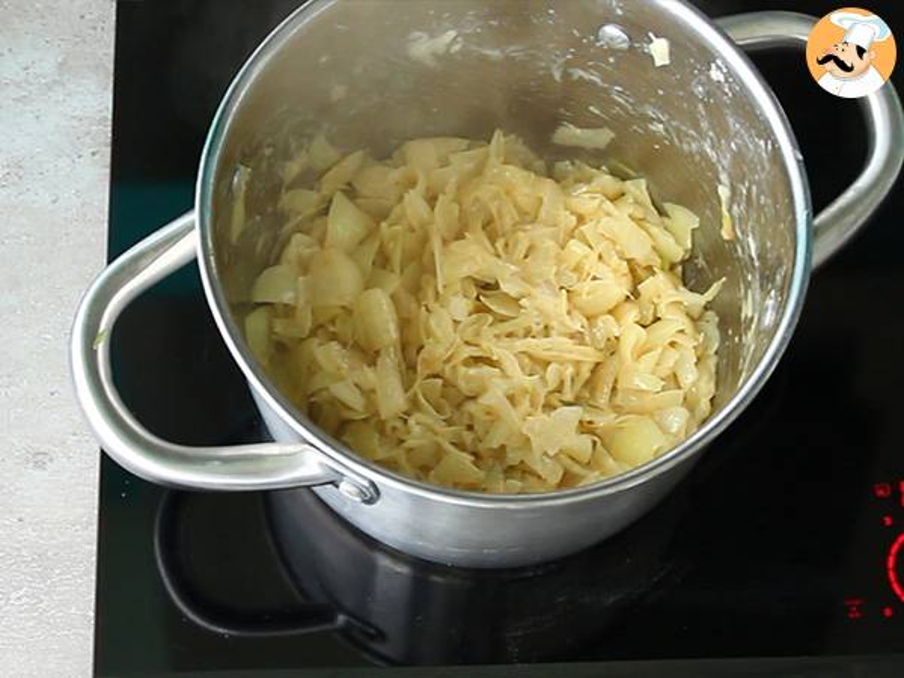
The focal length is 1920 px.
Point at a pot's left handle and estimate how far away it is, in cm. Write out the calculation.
Position in the image: (137, 436)
Endpoints: (89, 288), (366, 502)
Size in the image = √((366 - 89)² + (502 - 288)²) = 350 px
Real size ≈ 12.1 cm
Distance from the camera = focal length × real size / size in the image = 1920 × 12.1 / 350 = 66.4 cm
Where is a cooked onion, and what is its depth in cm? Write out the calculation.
Position in the image: (485, 314)
Endpoints: (268, 268), (711, 368)
Size in the image = √((711 - 268)² + (368 - 268)²) = 454 px
Real size ≈ 18.4 cm
Distance from the camera = focal length × real size / size in the image = 1920 × 18.4 / 454 = 77.8 cm
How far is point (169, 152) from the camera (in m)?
0.80
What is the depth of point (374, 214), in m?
0.81
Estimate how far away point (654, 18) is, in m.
0.75
